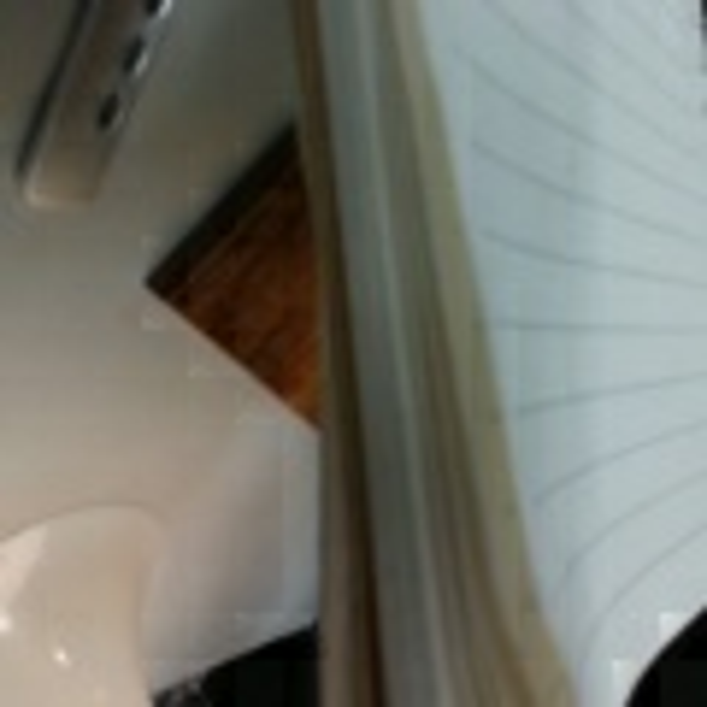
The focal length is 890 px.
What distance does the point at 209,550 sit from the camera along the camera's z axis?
16.74 inches

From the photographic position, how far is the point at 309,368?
1.202 feet

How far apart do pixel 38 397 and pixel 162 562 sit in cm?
14.0

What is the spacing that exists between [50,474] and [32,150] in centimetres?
12.4

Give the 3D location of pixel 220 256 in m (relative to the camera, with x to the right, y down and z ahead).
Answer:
(-0.052, -0.041, 0.290)

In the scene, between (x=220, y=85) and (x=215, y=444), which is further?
(x=215, y=444)

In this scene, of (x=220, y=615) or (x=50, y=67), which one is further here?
(x=220, y=615)

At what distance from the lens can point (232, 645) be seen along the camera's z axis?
51.8 centimetres

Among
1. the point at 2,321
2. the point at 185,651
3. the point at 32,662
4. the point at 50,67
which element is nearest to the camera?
the point at 50,67

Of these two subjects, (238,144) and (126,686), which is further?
(126,686)

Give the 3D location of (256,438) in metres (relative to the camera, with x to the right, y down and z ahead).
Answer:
(-0.055, 0.025, 0.392)

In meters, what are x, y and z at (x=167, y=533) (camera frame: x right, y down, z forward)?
(-0.093, 0.066, 0.387)

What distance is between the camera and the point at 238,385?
0.356 meters

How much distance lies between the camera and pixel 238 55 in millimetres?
253

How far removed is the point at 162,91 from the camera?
24.2 cm

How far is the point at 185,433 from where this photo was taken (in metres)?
0.351

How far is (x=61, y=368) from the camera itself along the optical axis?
0.921 ft

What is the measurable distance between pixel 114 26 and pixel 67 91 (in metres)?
0.019

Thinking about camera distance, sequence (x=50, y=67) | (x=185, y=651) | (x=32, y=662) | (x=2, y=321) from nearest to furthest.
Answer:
(x=50, y=67)
(x=2, y=321)
(x=32, y=662)
(x=185, y=651)

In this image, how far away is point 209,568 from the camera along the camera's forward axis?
436 millimetres

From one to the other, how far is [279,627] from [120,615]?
216mm

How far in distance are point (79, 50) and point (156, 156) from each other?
0.044 meters

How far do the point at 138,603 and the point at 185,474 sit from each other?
5.7 cm
